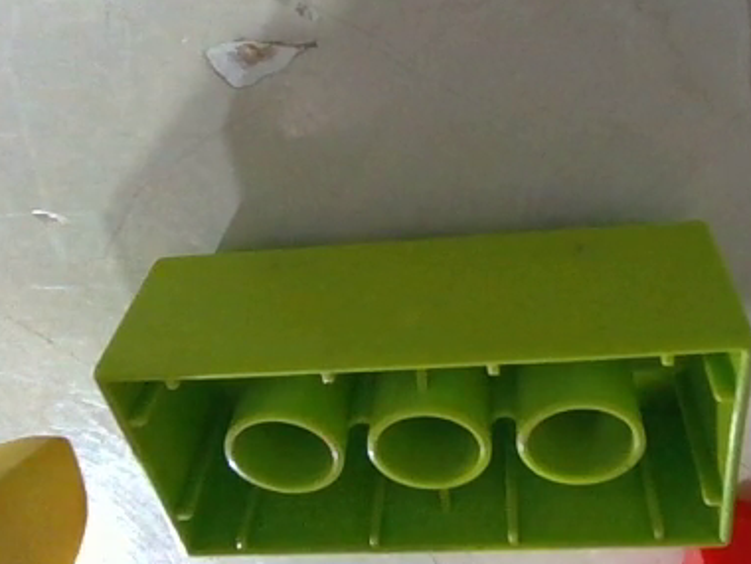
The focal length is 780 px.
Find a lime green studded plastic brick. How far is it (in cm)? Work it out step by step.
Position in the image: (423, 301)
Endpoints: (106, 398), (750, 382)
Size in pixels = sqrt((750 - 106)**2 + (398 - 382)**2) = 644 px
True size ~ 6.4 cm
Depth = focal length * true size / size in pixels = 780 * 6.4 / 644 = 7.8 cm
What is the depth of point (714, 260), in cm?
8.0
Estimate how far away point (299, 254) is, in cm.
9.0
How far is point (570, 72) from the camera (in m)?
0.08
